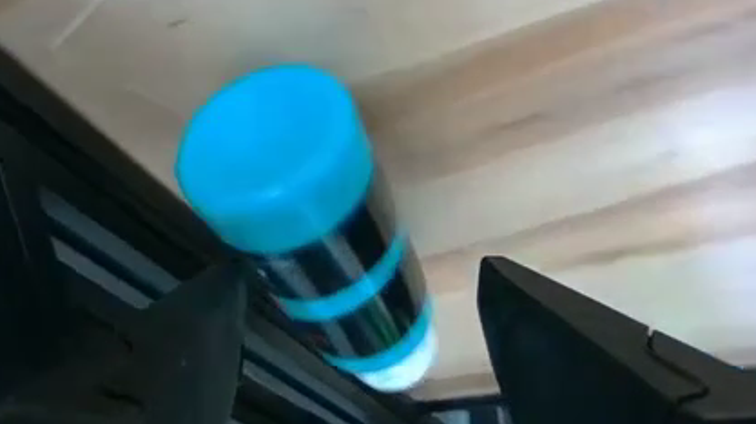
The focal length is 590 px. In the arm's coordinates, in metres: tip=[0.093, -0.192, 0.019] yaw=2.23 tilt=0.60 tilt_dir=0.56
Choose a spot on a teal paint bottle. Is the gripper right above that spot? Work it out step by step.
Teal paint bottle: pixel (305, 252)
Where the gripper would land: (367, 279)
Error right in the picture ≈ -0.011 m
Error up in the picture ≈ 0.016 m
Picture right, in the arm's axes = (cos(yaw), sin(yaw)) = (cos(2.23), sin(2.23)) = (-0.612, 0.790)
Picture up, in the arm's axes = (-sin(yaw), cos(yaw)) = (-0.790, -0.612)
Move = error right · picture right + error up · picture up = -0.011 · (-0.612, 0.790) + 0.016 · (-0.790, -0.612) = (-0.006, -0.018) m
New position = tip + move = (0.093, -0.192) + (-0.006, -0.018) = (0.087, -0.210) m
Length of the move = √((-0.006)² + (-0.018)²) = 0.019 m
Lined up (within 0.02 m)? 0.019 < 0.02, so yes
